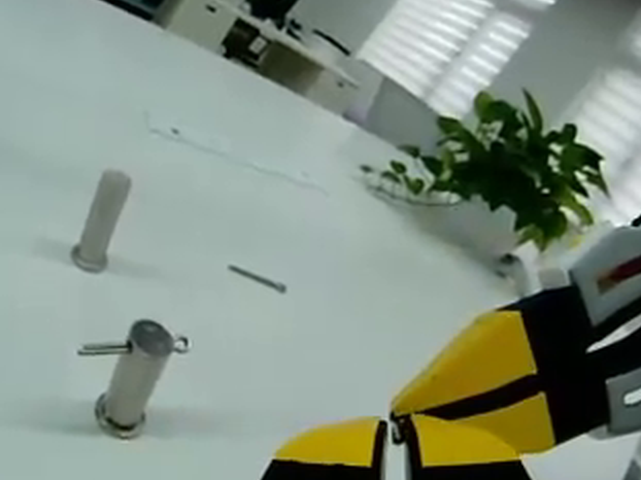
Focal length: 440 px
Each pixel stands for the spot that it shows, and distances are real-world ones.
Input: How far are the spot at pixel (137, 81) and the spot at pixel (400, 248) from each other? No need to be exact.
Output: approx. 465 mm
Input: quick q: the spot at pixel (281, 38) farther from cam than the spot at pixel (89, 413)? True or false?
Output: true
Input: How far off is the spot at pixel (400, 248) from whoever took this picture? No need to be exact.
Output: approx. 650 mm
